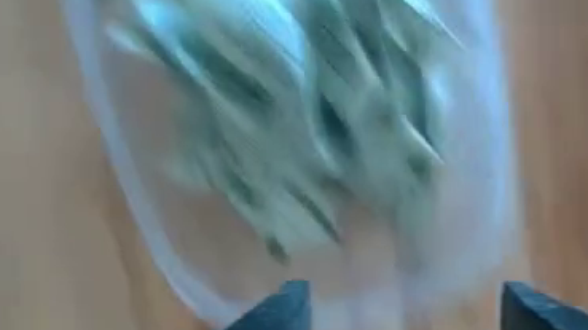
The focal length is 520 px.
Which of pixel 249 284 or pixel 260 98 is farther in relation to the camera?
pixel 249 284

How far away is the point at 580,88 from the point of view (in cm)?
15.4

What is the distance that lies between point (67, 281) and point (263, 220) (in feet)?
0.275

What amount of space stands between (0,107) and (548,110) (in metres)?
0.188

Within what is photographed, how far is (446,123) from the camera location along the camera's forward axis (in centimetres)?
16.3

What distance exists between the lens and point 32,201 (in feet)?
0.643

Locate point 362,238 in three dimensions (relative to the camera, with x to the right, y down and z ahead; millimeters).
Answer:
(23, 24, 169)

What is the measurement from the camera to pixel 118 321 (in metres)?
0.189

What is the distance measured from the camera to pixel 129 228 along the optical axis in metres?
0.188

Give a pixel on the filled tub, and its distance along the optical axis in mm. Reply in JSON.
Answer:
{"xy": [483, 161], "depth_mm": 160}

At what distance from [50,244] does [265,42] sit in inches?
4.58

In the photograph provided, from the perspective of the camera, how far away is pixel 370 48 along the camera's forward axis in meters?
0.140

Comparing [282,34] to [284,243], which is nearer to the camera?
[282,34]

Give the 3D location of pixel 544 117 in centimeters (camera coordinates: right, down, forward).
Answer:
(7.9, -1.5, 15.6)

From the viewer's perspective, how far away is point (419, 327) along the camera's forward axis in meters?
0.165

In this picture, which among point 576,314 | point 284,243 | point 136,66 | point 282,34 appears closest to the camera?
point 576,314

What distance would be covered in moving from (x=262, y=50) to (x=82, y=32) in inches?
3.40

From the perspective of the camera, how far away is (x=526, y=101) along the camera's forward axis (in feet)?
0.517
